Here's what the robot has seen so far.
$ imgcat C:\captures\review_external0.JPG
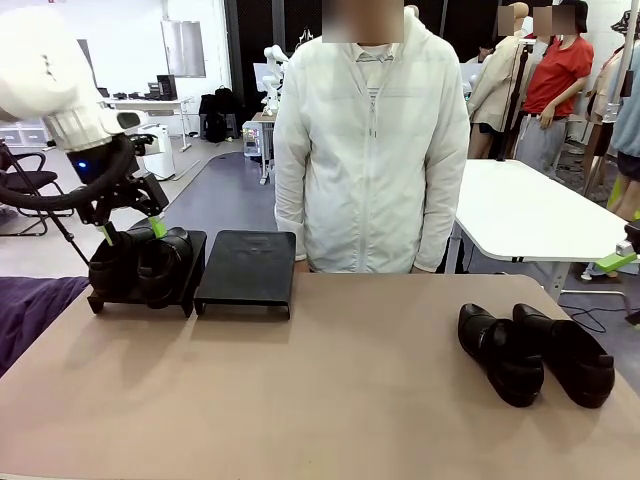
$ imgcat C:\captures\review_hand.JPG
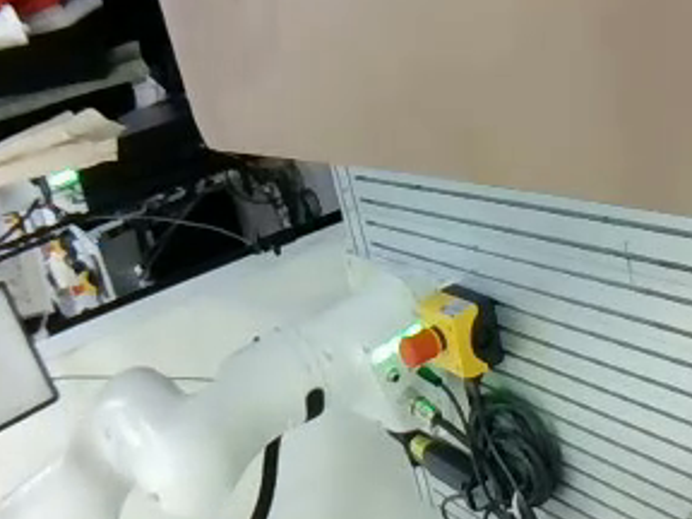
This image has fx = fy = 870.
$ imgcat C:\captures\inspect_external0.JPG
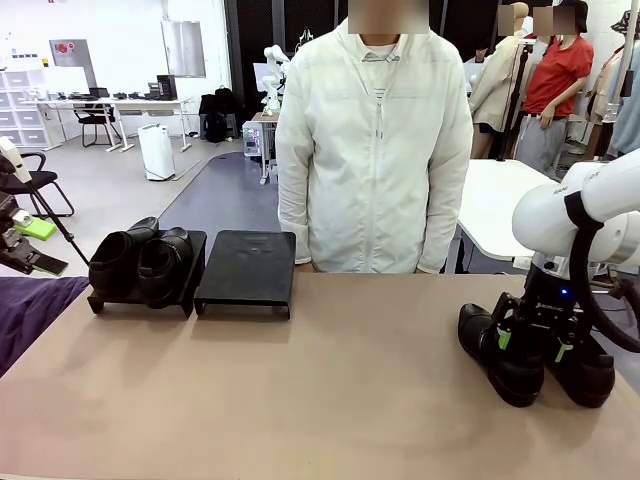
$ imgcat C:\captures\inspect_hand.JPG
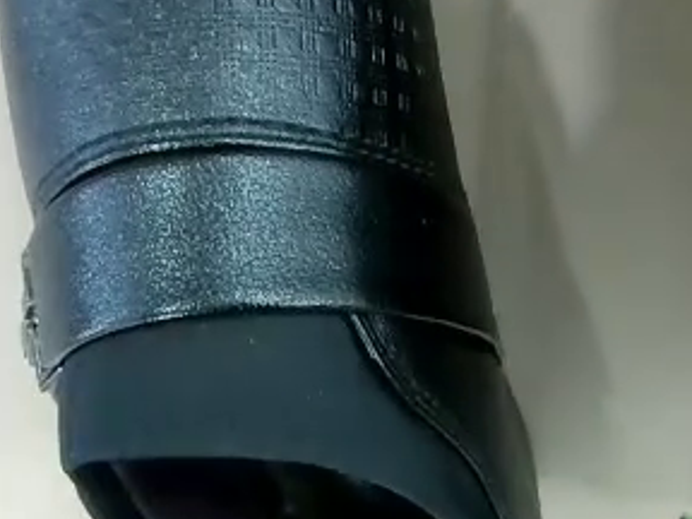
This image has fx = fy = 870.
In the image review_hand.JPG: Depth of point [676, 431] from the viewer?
74.0 cm

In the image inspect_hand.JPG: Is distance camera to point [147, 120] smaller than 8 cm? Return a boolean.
false

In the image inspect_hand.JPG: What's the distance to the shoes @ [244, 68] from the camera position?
11.8 cm

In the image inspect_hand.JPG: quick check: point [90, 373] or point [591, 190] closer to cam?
point [90, 373]

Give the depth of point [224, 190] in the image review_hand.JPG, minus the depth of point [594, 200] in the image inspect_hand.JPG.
363.3 cm

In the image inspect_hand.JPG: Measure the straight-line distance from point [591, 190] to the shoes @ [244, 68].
9.9 cm

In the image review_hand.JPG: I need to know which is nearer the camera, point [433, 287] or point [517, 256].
point [517, 256]

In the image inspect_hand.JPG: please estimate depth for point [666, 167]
18.2 cm

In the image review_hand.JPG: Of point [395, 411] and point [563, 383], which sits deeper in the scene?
point [395, 411]

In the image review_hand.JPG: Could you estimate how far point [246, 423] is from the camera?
94.2 cm

